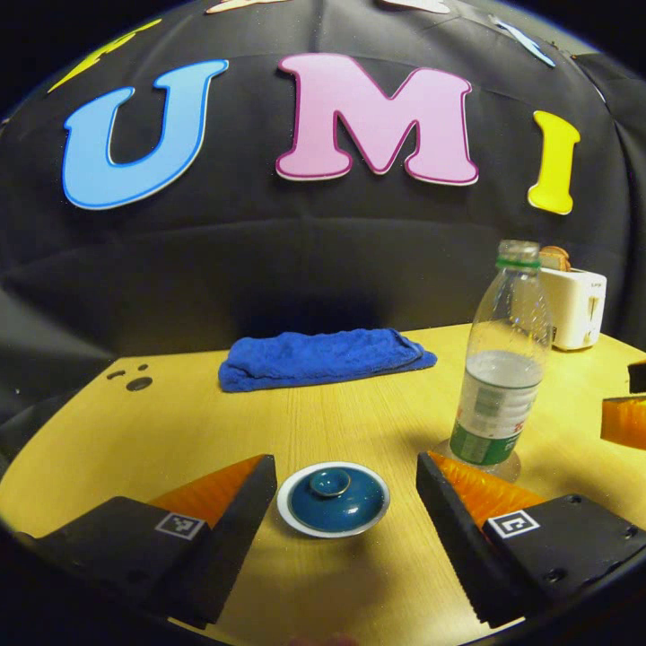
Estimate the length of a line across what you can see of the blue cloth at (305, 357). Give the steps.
Real span ~ 33.3 cm
Edge pixels: (220, 366), (420, 346)
Span in the image = sqrt((420 - 220)**2 + (366 - 346)**2) = 201 px
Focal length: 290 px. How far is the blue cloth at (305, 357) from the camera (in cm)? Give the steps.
Depth = focal length * real span / span in the image = 290 * 33.3 / 201 = 48.0 cm
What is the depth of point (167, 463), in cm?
24.8
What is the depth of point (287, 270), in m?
0.491
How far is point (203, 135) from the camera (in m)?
0.315
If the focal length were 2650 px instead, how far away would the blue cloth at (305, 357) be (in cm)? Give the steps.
Depth = focal length * real span / span in the image = 2650 * 33.3 / 201 = 439.0 cm
